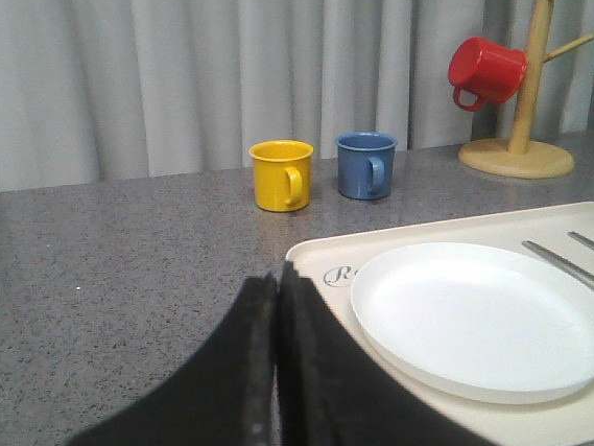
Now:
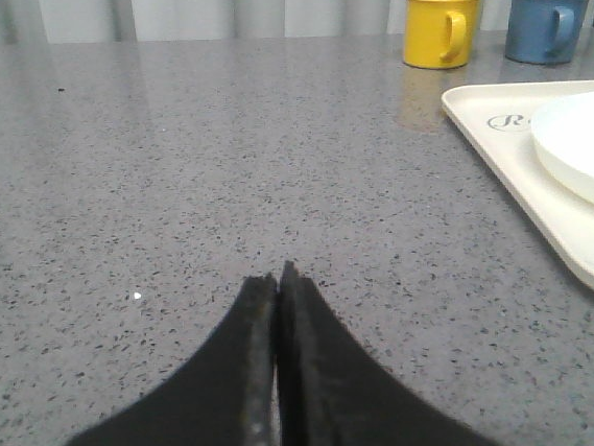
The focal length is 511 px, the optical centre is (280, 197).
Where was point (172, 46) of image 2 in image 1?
[36, 197]
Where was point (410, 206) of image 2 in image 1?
hidden
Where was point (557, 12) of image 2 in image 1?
[371, 162]
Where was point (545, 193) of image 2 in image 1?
hidden
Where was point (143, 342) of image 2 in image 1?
out of view
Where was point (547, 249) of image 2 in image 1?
hidden
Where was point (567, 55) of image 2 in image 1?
[386, 191]
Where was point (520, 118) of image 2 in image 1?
[348, 270]
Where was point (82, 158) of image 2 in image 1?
out of view
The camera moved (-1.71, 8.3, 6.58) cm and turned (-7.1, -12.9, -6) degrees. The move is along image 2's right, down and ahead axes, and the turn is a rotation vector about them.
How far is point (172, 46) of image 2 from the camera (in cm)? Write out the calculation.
In image 1: (36, 197)
Lens distortion: small
With the camera's turn undone = (36, 197) rotated by (7.1, 12.9, 6) degrees = (168, 117)
Disparity in y = 117 - 46 = 71 px
Pixels from centre = 117 - 197 = -80 px
Depth = (focal length · move down - pixels from centre · move ahead) / disparity = (511 · 8.3 - (-80) · 6.58) / 71 = (4241.3 - (-526.4)) / 71 = 4767.7 / 71 = 67.2 cm
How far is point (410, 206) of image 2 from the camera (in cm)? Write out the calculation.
In image 1: hidden, so can't triangulate
Estimated depth ≈ 28.5 cm
